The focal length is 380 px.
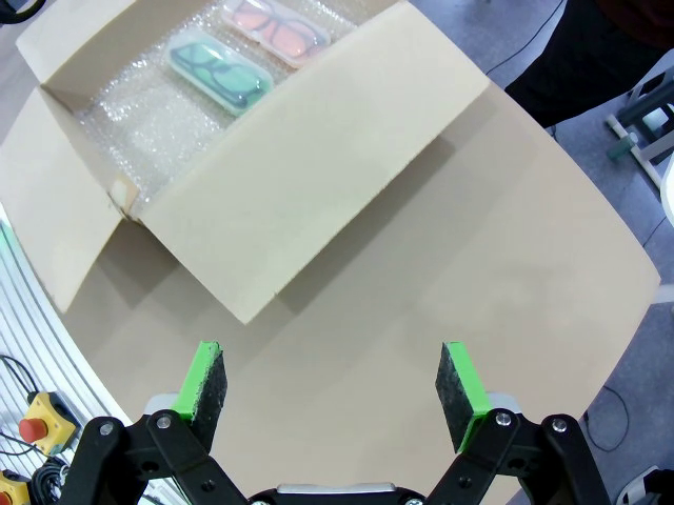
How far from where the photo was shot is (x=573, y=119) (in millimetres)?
1352

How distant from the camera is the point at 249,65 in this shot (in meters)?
0.410

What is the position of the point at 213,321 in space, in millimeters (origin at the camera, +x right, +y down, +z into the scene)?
(-126, 63, 371)

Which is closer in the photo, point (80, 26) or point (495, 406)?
point (495, 406)

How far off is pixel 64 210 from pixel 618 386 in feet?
5.226

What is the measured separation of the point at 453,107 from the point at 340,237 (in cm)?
17.4

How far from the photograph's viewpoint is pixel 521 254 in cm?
39.2

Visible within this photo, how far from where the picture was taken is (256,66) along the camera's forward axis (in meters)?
0.412

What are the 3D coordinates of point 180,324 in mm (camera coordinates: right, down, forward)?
(-163, 67, 369)

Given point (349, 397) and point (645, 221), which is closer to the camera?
point (349, 397)

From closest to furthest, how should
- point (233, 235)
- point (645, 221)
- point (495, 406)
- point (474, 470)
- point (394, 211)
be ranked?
point (474, 470) → point (495, 406) → point (233, 235) → point (394, 211) → point (645, 221)

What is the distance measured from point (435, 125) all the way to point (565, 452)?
315 millimetres

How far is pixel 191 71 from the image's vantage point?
39.9 centimetres

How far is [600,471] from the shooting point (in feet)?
3.346

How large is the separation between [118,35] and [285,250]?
1.134 ft

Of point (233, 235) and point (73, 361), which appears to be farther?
point (73, 361)

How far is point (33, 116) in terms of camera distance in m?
0.301

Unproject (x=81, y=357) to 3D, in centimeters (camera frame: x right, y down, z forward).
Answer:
(-37.6, 14.3, 46.0)

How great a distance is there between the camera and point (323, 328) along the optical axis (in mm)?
373

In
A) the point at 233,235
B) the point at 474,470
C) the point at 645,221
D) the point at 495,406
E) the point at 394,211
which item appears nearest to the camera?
the point at 474,470

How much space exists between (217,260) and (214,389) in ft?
0.638

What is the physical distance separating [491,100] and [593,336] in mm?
317

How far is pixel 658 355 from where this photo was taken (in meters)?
1.105
